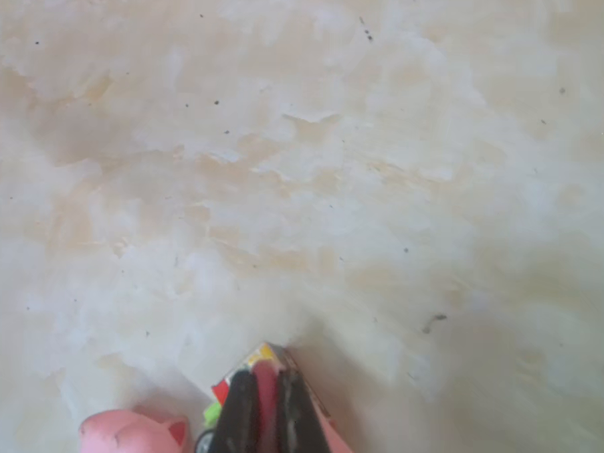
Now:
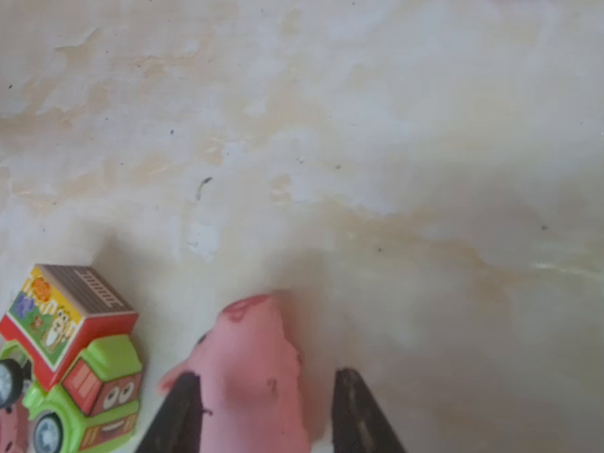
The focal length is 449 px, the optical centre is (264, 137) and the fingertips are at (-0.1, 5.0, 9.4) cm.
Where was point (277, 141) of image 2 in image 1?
[533, 311]
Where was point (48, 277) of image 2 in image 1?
[276, 361]
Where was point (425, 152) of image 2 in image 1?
out of view
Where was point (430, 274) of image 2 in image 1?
out of view
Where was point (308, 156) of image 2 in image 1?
[570, 341]
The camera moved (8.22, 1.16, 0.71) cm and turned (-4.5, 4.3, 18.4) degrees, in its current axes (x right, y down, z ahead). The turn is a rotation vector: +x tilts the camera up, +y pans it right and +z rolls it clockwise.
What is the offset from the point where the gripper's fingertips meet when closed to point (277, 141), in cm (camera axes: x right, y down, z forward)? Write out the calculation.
Same point in image 1: (533, 311)
Lens distortion: small
Corrected for the turn = (533, 311) rotated by (4.5, -4.3, -18.4) degrees = (518, 184)
Disparity in x = 518 − 277 = 241 px
Pixels from centre = 518 − 264 = 254 px
Depth = (focal length × move right − pixels from centre × move ahead) / disparity = (449 × 8.22 − 254 × 0.71) / 241 = (3690.78 − 180.34) / 241 = 3510.44 / 241 = 14.6 cm
Right of the camera = (x − centre x) × depth / focal length = (277 − 264) × 14.6 / 449 = 0.4 cm
Down from the camera = (y − centre y) × depth / focal length = (141 − 137) × 14.6 / 449 = 0.1 cm
From the fingertips = (right, down, depth) − fingertips = (0.4, 0.1, 14.6) − (-0.1, 5.0, 9.4) = (0.5, -4.9, 5.2) cm
Between the fingers? no
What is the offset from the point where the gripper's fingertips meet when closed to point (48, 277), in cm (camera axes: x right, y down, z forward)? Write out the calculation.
Same point in image 1: (276, 361)
Lens distortion: small
Corrected for the turn = (276, 361) rotated by (4.5, -4.3, -18.4) degrees = (305, 309)
Disparity in x = 305 − 48 = 257 px
Pixels from centre = 305 − 264 = 41 px
Depth = (focal length × move right − pixels from centre × move ahead) / disparity = (449 × 8.22 − 41 × 0.71) / 257 = (3690.78 − 29.11) / 257 = 3661.67 / 257 = 14.2 cm
Right of the camera ≈ -6.9 cm
Down from the camera ≈ 4.2 cm
From the fingertips = (right, down, depth) − fingertips = (-6.9, 4.2, 14.2) − (-0.1, 5.0, 9.4) = (-6.8, -0.8, 4.8) cm
Between the fingers? no
